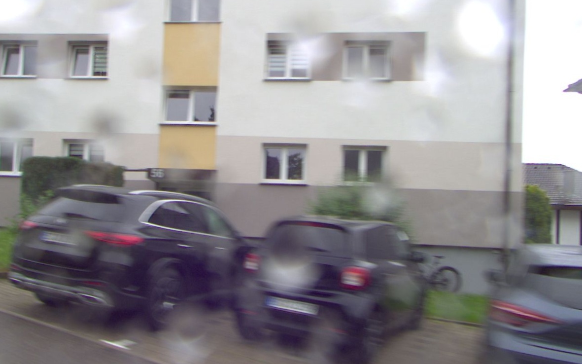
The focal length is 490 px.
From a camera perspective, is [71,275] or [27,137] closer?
[71,275]

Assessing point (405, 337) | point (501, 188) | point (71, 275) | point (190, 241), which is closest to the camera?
point (71, 275)

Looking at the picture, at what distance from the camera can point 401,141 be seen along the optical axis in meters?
13.4

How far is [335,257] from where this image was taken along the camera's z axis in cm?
516

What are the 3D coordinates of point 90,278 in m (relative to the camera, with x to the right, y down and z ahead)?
(-2.16, 1.00, 4.97)

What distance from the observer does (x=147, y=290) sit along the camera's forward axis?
5.11 metres

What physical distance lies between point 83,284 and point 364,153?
9.78 m

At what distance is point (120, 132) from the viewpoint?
13.4 metres

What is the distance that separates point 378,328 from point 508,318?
1621 millimetres

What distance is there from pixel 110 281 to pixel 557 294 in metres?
4.02

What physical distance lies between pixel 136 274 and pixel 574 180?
38424 mm

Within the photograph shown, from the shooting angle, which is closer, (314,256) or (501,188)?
(314,256)

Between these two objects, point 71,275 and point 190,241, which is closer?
point 71,275

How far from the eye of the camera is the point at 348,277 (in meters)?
5.11

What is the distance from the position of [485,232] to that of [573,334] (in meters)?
10.00

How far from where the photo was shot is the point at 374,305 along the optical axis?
16.3ft

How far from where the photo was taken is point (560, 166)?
4121cm

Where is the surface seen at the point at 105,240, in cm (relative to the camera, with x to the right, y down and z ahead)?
(-203, 61, 509)

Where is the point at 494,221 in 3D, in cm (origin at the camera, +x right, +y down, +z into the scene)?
(521, 101, 1321)

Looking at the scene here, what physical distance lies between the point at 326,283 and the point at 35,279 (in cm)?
313

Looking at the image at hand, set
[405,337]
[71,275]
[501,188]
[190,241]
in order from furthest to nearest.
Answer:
1. [501,188]
2. [405,337]
3. [190,241]
4. [71,275]

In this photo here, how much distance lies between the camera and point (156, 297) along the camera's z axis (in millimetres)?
5293

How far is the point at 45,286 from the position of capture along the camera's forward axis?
16.3 feet
